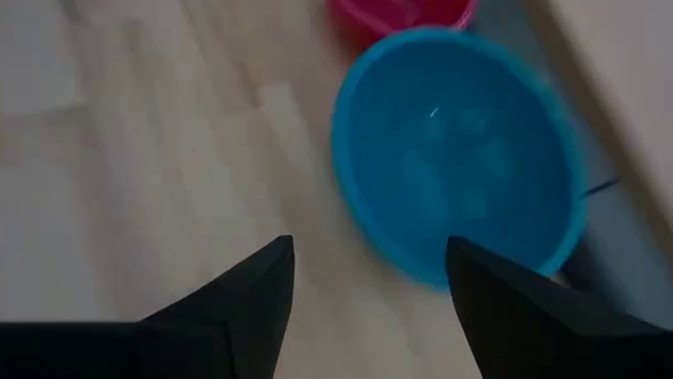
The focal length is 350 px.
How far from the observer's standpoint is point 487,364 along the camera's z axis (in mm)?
82

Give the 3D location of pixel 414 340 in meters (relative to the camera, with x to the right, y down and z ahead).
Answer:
(0.048, 0.093, 0.215)

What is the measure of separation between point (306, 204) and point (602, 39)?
289 millimetres

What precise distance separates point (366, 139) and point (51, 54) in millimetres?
190

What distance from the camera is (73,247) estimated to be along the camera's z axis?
178 millimetres

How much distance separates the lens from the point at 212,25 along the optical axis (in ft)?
0.766

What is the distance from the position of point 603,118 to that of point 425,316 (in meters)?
0.217

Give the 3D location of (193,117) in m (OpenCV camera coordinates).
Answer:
(-0.087, -0.044, 0.213)

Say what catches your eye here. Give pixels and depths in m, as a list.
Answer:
- blue bowl [459,198]: 0.245 m

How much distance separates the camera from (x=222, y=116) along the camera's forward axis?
0.718 ft

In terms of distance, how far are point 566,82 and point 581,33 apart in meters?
0.041

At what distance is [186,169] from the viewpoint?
204 millimetres

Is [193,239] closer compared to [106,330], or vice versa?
[106,330]

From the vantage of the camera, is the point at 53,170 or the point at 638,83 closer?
the point at 53,170

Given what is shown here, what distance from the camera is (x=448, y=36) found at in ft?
0.704

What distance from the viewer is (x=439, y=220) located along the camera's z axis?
0.781ft

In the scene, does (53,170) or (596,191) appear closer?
(53,170)

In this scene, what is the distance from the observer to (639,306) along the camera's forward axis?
262mm
